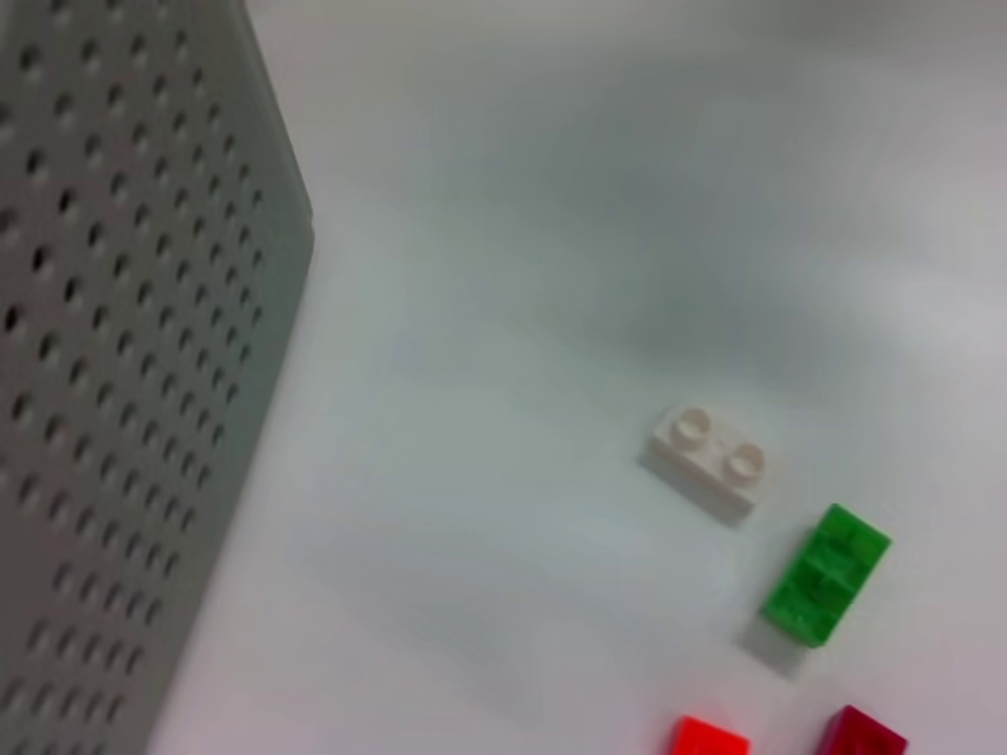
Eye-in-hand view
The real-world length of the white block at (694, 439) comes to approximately 3.1 cm.
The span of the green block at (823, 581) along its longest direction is 3.3 cm.
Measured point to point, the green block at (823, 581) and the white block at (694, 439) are 4.5 cm apart.
